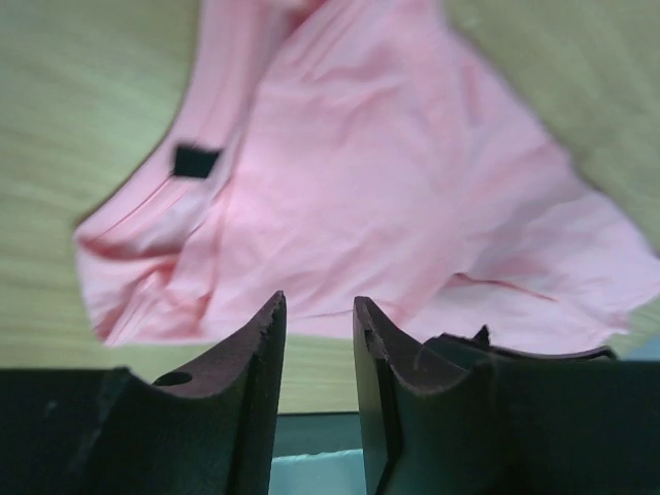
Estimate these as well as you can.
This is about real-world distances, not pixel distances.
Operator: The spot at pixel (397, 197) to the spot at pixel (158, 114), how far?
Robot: 14.4 centimetres
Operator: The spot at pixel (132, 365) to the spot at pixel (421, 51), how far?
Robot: 27.9 centimetres
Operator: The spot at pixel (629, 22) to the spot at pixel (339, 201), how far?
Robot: 18.1 centimetres
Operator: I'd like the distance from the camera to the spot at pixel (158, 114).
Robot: 17.2 centimetres
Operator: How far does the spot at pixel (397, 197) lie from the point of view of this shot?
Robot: 25.4 centimetres
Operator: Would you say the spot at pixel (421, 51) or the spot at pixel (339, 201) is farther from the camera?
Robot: The spot at pixel (339, 201)
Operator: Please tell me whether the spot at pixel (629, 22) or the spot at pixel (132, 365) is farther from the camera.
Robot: The spot at pixel (132, 365)
